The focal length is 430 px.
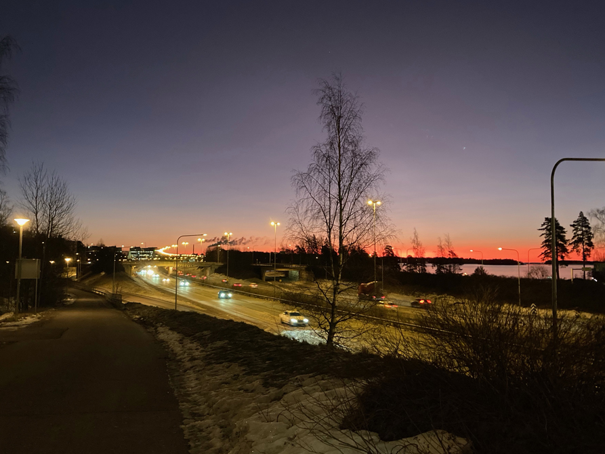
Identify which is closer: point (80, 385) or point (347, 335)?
point (80, 385)

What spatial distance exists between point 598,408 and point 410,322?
485 cm

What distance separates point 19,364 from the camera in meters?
11.8

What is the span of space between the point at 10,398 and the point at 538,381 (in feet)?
29.9

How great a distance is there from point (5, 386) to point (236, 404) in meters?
5.40

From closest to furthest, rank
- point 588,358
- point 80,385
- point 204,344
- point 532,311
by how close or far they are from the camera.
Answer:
1. point 588,358
2. point 532,311
3. point 80,385
4. point 204,344

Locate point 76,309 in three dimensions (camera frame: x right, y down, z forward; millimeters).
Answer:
(-19089, 6984, 36806)

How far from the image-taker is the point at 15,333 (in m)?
19.0

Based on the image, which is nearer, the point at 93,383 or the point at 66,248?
the point at 93,383

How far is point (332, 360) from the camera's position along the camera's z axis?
29.7 ft

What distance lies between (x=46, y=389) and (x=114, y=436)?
3.81 meters

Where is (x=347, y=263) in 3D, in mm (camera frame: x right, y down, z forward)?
(1356, 1086, 12852)

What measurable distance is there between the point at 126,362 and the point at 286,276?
65.1m

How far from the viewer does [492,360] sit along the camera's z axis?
4.70m

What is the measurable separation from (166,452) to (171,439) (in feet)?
1.69

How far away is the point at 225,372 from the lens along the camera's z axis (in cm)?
1030

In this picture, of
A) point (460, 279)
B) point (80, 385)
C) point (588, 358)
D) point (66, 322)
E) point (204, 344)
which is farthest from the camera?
point (460, 279)

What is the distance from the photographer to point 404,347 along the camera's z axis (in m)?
6.09

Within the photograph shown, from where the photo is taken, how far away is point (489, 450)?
141 inches

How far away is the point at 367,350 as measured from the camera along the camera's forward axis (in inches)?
338

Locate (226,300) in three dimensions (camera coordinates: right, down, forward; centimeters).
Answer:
(-941, 915, 5374)

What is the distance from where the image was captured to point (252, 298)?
55046mm

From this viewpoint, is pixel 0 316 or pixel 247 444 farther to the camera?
pixel 0 316
